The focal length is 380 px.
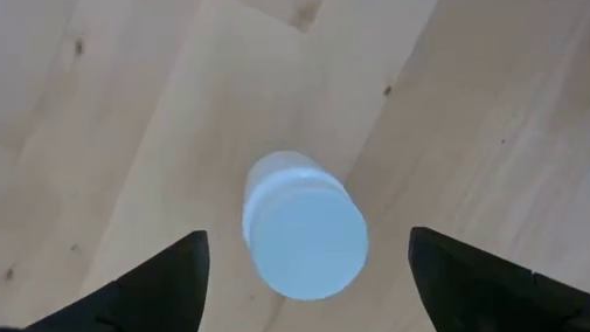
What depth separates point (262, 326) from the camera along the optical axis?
188 millimetres

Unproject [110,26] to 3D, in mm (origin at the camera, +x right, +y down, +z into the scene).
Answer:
(-79, -60, 157)

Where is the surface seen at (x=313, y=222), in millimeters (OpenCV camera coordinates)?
(5, 16, 109)

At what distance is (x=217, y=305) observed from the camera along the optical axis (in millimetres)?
183

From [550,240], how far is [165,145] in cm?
19.8

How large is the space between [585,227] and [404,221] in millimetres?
96

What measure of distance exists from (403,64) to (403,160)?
0.044 meters

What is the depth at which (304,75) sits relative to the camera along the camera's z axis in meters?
0.171

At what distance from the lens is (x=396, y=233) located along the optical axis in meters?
0.189

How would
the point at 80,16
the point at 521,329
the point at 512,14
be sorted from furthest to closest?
the point at 512,14 > the point at 80,16 > the point at 521,329

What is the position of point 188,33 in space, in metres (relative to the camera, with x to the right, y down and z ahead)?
(-0.046, -0.057, 0.162)

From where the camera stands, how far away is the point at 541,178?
19.4 cm

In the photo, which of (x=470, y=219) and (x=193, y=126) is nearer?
(x=193, y=126)

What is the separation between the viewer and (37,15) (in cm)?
15.3

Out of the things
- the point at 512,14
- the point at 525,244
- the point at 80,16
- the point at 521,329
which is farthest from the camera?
the point at 525,244

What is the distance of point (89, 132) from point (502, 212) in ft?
0.660

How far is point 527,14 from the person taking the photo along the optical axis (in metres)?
0.179

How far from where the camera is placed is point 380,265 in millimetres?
191

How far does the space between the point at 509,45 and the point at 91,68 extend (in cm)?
18.9

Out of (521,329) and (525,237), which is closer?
(521,329)

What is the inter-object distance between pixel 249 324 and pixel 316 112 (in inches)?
4.31

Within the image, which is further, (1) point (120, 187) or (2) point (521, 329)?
(1) point (120, 187)

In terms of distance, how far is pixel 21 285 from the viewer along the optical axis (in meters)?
0.169
